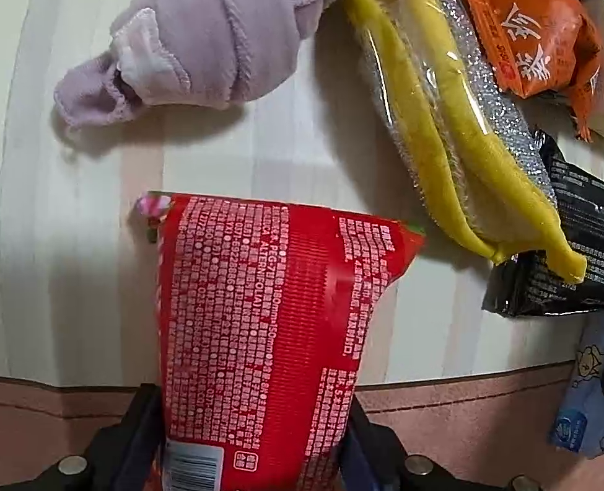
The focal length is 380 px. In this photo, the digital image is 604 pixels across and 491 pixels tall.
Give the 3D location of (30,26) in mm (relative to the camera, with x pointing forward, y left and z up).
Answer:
(81, 79, 72)

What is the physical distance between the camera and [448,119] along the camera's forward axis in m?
0.11

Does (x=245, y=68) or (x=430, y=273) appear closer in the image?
(x=245, y=68)

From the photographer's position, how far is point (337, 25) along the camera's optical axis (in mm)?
118

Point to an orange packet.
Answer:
[525, 37]

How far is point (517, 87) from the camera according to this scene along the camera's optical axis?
0.12 meters

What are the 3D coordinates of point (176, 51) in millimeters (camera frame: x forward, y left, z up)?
(85, 30, 50)

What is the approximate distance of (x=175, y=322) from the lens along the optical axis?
0.259 feet

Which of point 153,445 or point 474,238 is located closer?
point 153,445

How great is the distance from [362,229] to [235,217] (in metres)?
0.03

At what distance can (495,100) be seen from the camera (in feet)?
0.38

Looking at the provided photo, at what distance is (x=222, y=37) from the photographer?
0.288ft

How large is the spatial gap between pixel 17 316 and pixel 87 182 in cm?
4.6

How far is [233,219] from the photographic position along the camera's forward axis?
84 millimetres

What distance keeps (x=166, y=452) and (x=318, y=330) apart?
0.162ft

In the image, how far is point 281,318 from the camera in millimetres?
83

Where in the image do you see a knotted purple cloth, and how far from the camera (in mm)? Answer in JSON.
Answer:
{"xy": [228, 25], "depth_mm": 88}

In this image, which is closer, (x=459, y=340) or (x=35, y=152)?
(x=35, y=152)

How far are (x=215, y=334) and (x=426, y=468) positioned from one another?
0.06 m

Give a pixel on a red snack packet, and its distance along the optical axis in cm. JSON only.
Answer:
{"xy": [265, 322], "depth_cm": 8.2}
